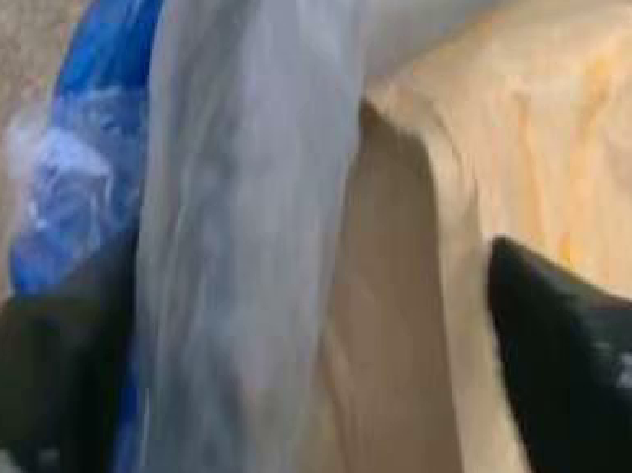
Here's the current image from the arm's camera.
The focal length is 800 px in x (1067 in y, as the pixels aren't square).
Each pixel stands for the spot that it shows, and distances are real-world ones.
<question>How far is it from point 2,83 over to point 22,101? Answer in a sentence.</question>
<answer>That's roughly 10 millimeters.</answer>
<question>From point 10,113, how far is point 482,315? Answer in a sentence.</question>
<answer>That's roughly 265 millimeters.</answer>
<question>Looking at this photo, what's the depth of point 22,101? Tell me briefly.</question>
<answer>Depth: 351 millimeters.</answer>
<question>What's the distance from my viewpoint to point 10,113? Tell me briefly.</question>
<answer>Around 347 millimeters.</answer>
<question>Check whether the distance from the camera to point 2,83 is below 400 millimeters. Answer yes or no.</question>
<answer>yes</answer>
